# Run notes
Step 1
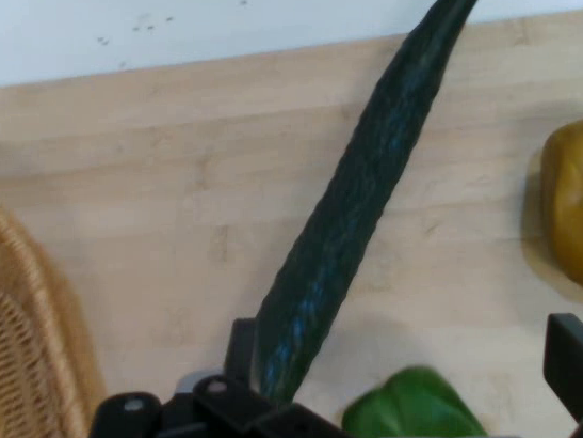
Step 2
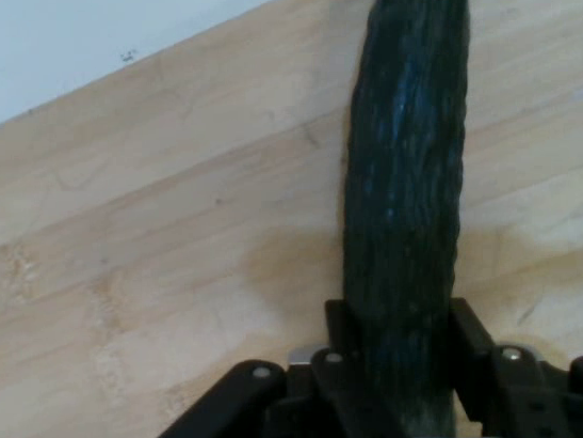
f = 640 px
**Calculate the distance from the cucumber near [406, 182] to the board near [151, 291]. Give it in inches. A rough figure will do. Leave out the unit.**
4

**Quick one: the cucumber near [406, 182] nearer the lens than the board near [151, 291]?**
Yes

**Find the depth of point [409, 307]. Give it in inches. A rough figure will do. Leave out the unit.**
7

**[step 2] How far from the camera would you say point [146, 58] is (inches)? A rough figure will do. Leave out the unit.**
10

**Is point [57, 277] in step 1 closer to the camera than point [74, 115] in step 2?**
No

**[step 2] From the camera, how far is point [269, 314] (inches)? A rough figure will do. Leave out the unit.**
9

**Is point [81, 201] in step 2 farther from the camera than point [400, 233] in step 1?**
No

